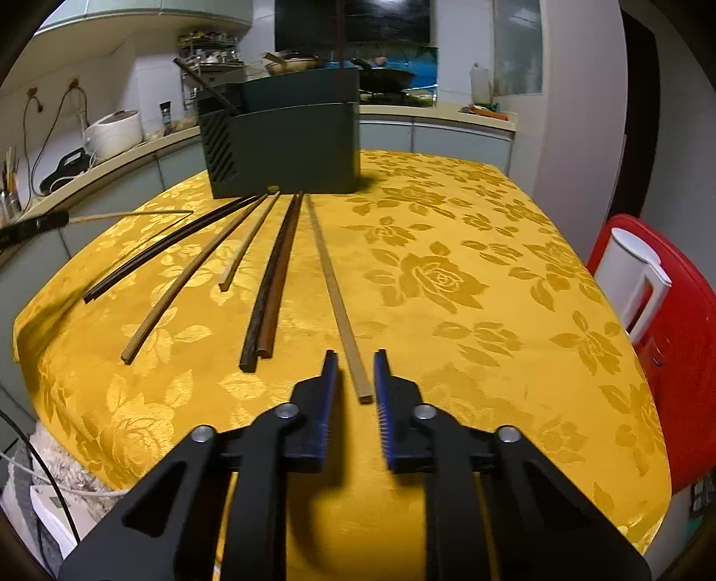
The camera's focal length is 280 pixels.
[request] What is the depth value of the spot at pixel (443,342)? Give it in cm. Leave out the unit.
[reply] 14.2
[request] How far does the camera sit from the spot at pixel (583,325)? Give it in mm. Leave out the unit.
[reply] 144
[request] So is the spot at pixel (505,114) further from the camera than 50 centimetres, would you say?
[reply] yes
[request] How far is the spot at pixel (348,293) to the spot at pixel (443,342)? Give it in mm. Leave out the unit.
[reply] 66
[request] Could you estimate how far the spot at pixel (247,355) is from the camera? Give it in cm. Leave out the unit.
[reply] 13.0
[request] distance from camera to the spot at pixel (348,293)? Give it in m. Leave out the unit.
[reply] 0.174
